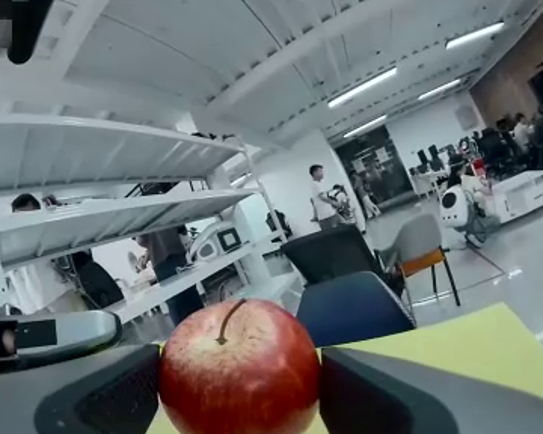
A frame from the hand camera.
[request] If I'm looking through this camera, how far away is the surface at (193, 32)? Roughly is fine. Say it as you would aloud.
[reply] one hundred seventy-two centimetres
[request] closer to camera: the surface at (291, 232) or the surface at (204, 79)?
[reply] the surface at (204, 79)
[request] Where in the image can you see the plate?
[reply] no plate in view
